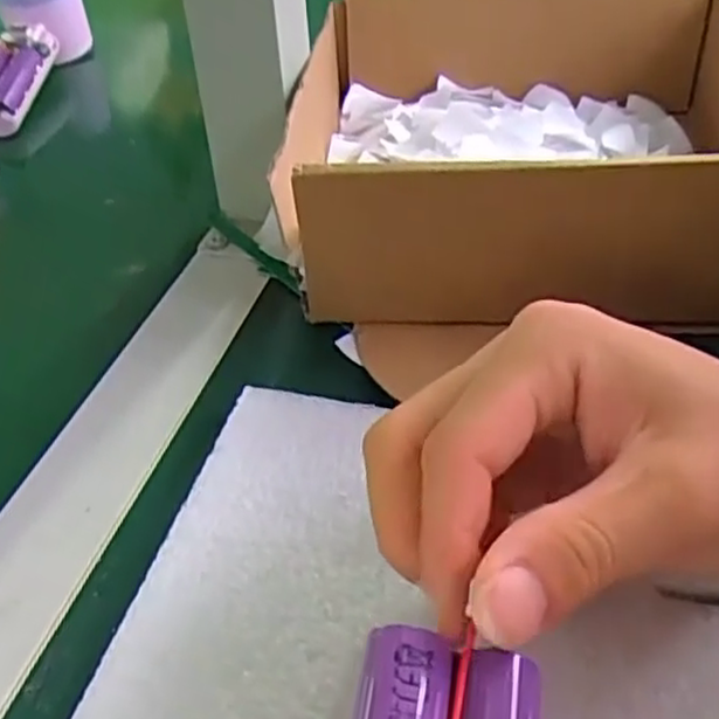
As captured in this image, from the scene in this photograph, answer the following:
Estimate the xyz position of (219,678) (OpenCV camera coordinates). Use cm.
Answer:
(-3.6, 8.2, 21.6)

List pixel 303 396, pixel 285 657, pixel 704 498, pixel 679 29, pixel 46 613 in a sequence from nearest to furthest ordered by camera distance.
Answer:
pixel 704 498 < pixel 285 657 < pixel 46 613 < pixel 303 396 < pixel 679 29

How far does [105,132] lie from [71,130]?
26mm

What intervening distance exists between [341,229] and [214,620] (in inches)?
5.61

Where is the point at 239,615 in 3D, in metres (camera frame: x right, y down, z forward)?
(-0.033, 0.070, 0.230)

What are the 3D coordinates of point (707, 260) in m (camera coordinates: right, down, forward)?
(0.127, -0.036, 0.304)

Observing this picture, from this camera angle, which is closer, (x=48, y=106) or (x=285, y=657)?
(x=285, y=657)

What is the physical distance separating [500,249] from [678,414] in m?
0.130

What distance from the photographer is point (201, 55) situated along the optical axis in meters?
0.358

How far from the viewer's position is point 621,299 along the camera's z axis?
319 mm

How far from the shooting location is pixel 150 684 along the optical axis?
0.215m

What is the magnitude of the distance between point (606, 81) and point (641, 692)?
16.63 inches

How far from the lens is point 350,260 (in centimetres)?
31.1

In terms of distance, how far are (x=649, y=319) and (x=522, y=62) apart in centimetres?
25.6

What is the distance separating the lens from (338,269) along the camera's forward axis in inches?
12.43

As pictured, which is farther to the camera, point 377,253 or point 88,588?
point 377,253

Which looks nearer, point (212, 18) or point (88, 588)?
point (88, 588)

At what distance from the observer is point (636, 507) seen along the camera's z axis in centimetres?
17.3

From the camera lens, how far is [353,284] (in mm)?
320

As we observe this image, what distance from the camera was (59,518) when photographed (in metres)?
0.270

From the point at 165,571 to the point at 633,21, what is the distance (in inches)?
15.51

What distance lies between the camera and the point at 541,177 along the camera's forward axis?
0.921ft

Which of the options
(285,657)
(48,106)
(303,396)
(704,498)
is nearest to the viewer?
(704,498)
